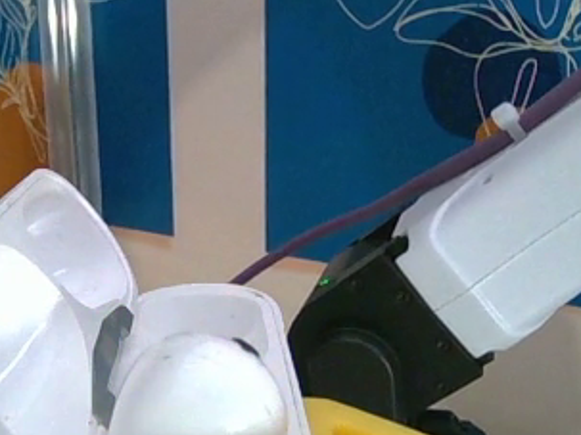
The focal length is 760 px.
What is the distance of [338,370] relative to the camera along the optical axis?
11.04 inches

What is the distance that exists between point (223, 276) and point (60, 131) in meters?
0.242

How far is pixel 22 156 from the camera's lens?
0.780m

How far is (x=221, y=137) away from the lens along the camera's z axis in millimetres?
763

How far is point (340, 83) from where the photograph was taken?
2.285 ft

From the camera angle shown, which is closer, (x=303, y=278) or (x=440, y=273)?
(x=440, y=273)

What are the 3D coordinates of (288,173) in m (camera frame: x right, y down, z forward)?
(-0.003, -0.044, 0.742)

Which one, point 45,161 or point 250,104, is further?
point 45,161

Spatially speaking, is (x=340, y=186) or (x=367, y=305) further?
(x=340, y=186)

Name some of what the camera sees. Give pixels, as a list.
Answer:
- seated white earbud (188, 420)

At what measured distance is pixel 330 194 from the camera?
730mm

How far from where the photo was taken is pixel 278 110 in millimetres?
729

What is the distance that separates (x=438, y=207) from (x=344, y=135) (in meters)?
0.433

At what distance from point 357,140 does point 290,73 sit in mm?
90

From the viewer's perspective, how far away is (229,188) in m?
0.775

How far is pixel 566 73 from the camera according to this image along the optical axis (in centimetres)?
61.8

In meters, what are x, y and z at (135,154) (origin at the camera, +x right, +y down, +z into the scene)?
(-0.171, -0.069, 0.812)

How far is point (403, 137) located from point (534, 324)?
1.387ft
